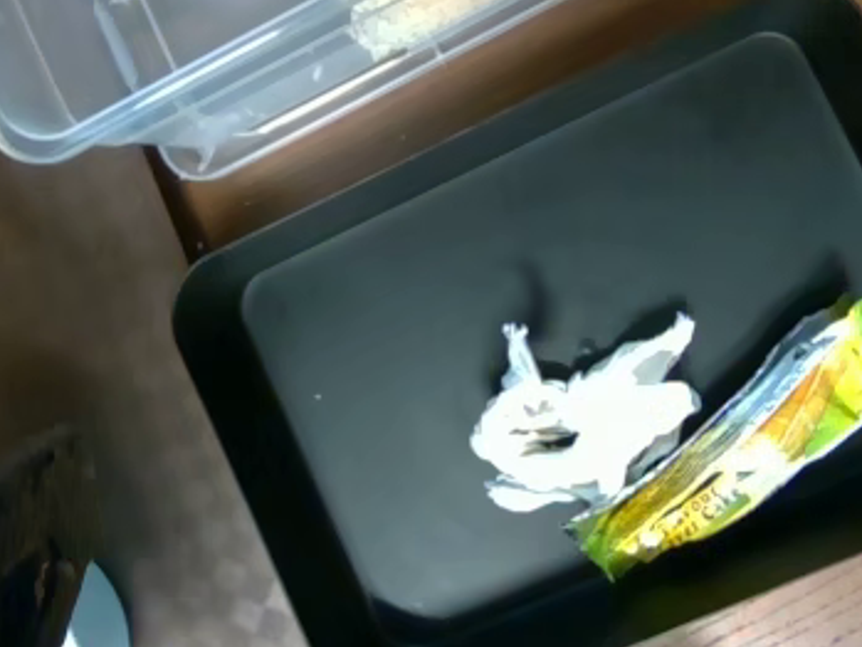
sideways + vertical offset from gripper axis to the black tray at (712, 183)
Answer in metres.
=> Right: 0.088 m, down: 0.048 m.
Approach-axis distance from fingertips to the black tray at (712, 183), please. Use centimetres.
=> 21.5 cm.
